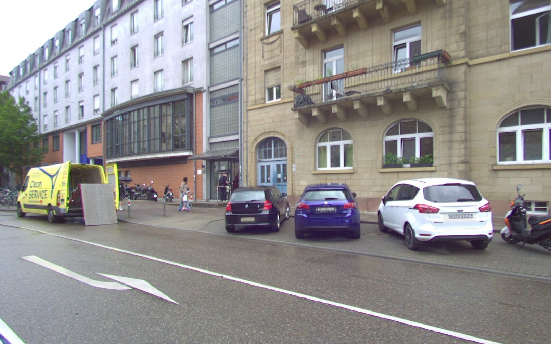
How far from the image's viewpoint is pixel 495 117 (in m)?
11.8

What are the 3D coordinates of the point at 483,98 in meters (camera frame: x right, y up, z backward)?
(7.30, 2.51, -12.04)

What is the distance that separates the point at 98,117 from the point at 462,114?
31.1 meters

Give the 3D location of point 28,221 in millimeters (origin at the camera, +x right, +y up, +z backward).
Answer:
(-11029, -2155, -15168)

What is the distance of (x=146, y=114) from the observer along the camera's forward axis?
24.8 m

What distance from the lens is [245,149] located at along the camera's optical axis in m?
19.6

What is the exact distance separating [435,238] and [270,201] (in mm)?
4658

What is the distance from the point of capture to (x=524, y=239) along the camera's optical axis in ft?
24.8

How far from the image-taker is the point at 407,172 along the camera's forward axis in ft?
43.6

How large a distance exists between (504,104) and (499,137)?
1.11 meters

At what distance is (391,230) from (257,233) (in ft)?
13.2

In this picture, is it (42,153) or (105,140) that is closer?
(105,140)

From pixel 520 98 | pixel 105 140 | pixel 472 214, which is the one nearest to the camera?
pixel 472 214

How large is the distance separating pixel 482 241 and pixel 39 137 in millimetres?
45077

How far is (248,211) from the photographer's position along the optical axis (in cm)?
1017

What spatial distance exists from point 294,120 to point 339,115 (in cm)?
321

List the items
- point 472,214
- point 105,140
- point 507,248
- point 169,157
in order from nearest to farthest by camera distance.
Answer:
point 472,214, point 507,248, point 169,157, point 105,140

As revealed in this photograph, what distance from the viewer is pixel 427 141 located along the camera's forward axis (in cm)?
1581

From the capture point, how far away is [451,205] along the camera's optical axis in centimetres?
708

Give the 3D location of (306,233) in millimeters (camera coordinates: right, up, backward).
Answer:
(838, -1631, -9286)

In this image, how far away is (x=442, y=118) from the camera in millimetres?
12549

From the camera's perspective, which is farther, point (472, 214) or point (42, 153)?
point (42, 153)

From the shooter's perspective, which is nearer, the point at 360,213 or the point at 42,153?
the point at 360,213
